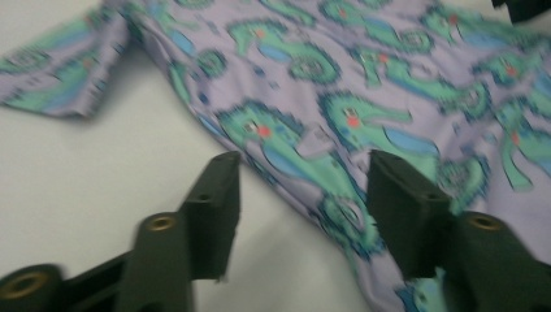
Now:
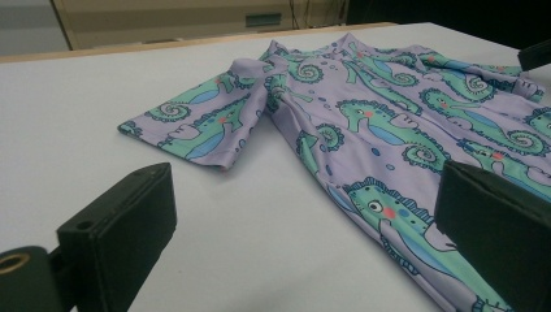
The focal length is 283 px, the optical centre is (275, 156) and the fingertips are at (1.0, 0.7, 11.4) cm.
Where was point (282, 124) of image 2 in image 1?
[156, 56]
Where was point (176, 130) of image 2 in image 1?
[29, 82]
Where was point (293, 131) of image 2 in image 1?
[164, 63]
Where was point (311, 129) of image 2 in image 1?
[182, 57]
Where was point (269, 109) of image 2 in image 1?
[140, 42]
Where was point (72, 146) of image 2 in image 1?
out of view
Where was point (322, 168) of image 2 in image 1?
[195, 97]
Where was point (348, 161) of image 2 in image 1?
[228, 86]
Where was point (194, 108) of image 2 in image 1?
[56, 54]
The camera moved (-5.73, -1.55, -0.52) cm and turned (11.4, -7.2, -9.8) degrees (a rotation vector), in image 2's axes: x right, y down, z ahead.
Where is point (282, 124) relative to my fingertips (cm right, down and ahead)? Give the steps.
In image 1: (156, 56)
Lens distortion: small
With the camera's turn undone = (156, 56) rotated by (-11.4, 7.2, 9.8) degrees = (213, 104)
Parallax in x = 213 − 282 = -69 px
Pixels from centre = 213 − 275 = -62 px
Depth = (focal length × move right − pixels from centre × move ahead) ÷ parallax = (283 × (-5.73) − (-62) × (-0.52)) ÷ (-69) = (-1621.59 − 32.24) ÷ (-69) = -1653.83 ÷ (-69) = 24.0 cm
Right of the camera = (x − centre x) × depth ÷ focal length = (282 − 275) × 24.0 ÷ 283 = 0.6 cm
Down from the camera = (y − centre y) × depth ÷ focal length = (124 − 156) × 24.0 ÷ 283 = -2.7 cm
Offset = (right, down, depth) − fingertips = (0.6, -2.7, 24.0) − (1.0, 0.7, 11.4) = (-0.4, -3.4, 12.6) cm
If I closed now, would that point be between the fingertips? no
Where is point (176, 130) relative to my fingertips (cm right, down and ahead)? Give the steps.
In image 1: (29, 82)
Lens distortion: small
With the camera's turn undone = (29, 82) rotated by (-11.4, 7.2, 9.8) degrees = (103, 111)
Parallax in x = 103 − 176 = -73 px
Pixels from centre = 103 − 275 = -172 px
Depth = (focal length × move right − pixels from centre × move ahead) ÷ parallax = (283 × (-5.73) − (-172) × (-0.52)) ÷ (-73) = (-1621.59 − 89.44) ÷ (-73) = -1711.03 ÷ (-73) = 23.4 cm
Right of the camera = (x − centre x) × depth ÷ focal length = (176 − 275) × 23.4 ÷ 283 = -8.2 cm
Down from the camera = (y − centre y) × depth ÷ focal length = (130 − 156) × 23.4 ÷ 283 = -2.1 cm
Offset = (right, down, depth) − fingertips = (-8.2, -2.1, 23.4) − (1.0, 0.7, 11.4) = (-9.2, -2.8, 12.0) cm
If I closed now, would that point be between the fingertips? no
